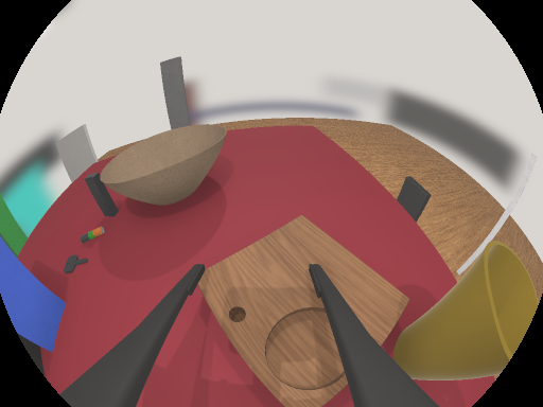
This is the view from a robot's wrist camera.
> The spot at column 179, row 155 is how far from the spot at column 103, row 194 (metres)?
0.144
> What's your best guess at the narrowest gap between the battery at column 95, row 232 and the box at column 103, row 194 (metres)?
0.027
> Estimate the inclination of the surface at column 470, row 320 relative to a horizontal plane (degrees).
83
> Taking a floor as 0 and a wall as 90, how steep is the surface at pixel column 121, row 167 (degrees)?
59
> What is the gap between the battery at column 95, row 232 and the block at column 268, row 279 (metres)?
0.174
